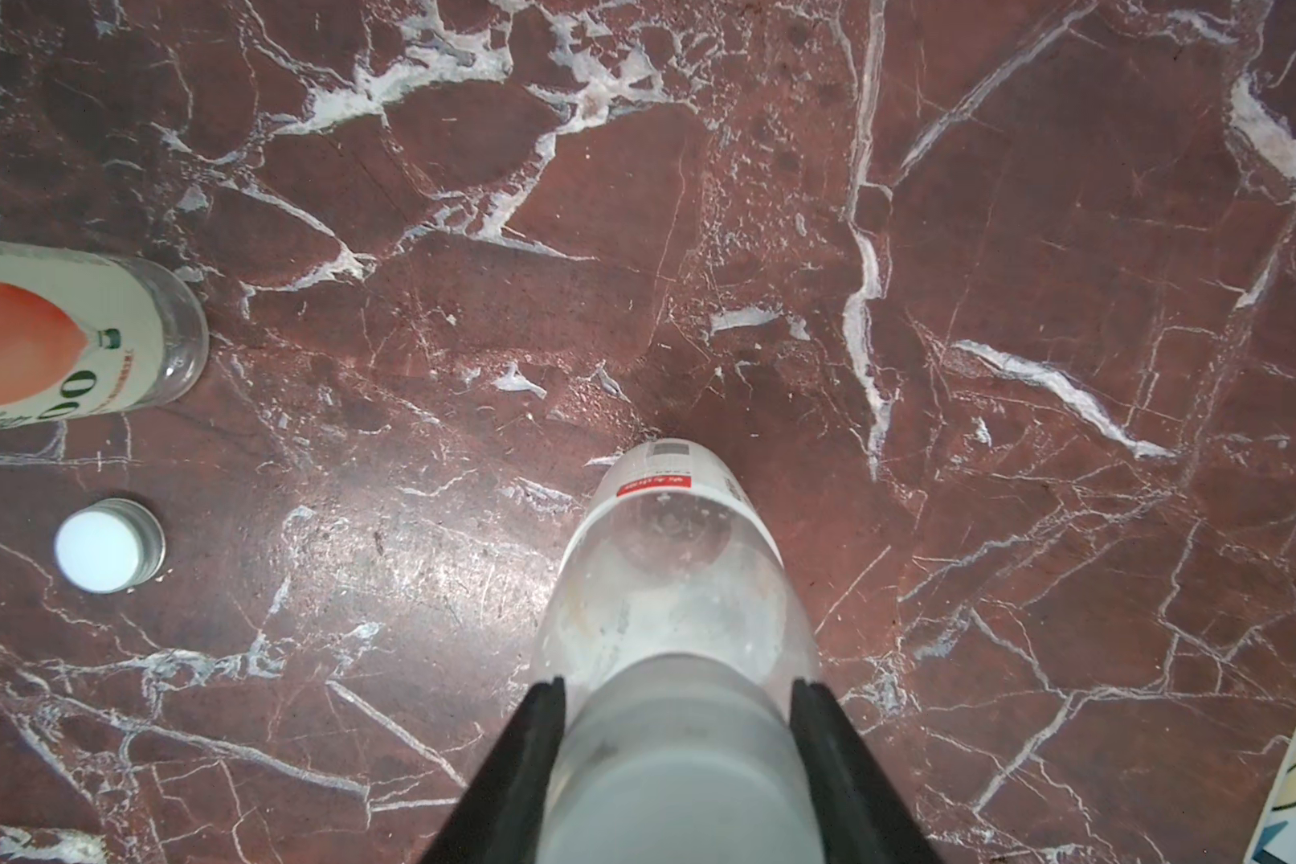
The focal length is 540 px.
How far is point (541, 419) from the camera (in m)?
0.27
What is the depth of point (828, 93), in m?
0.26
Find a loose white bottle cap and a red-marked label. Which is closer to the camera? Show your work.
Loose white bottle cap: at (100, 546), depth ≈ 25.4 cm
Red-marked label: at (46, 343), depth ≈ 18.7 cm
Comparison: 18.7 < 25.4
Closer to the camera: red-marked label
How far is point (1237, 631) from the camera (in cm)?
29.3
